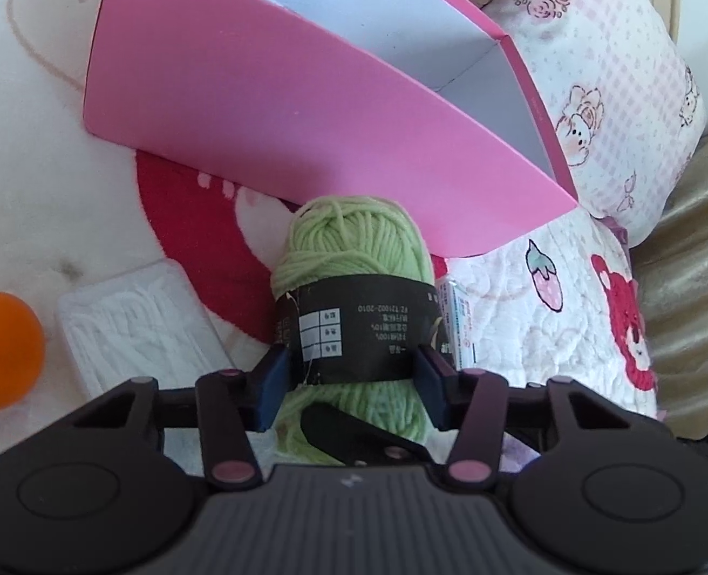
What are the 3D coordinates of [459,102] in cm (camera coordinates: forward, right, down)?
(35.1, 10.3, -17.7)

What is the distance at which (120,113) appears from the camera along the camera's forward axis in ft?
0.507

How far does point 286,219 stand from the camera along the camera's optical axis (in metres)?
0.226

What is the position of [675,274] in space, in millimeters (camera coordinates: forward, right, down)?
(746, 779, -15)

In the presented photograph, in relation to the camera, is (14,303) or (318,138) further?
(318,138)

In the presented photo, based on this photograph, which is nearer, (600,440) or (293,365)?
(600,440)

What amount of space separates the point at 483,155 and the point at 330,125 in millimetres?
78

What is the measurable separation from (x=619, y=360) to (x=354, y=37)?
50.5cm

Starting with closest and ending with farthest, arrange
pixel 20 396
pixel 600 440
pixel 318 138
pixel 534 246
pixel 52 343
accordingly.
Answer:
1. pixel 600 440
2. pixel 20 396
3. pixel 52 343
4. pixel 318 138
5. pixel 534 246

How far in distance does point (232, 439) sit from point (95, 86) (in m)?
0.164

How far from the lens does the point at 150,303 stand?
5.51 inches

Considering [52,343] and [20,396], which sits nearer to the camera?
[20,396]

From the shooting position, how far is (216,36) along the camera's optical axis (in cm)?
12.3

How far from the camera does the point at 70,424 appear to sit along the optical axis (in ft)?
0.225

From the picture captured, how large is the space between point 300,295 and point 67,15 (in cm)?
24.7

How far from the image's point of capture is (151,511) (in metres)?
0.050

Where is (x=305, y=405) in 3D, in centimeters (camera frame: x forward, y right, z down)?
(14.3, -1.8, 4.3)

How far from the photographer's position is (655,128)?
1.676ft

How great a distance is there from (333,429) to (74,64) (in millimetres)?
238

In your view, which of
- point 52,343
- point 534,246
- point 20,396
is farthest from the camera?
point 534,246

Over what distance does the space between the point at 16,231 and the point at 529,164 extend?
25.2 centimetres

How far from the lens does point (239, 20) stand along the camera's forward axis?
11.7 centimetres

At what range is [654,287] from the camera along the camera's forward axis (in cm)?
78.1
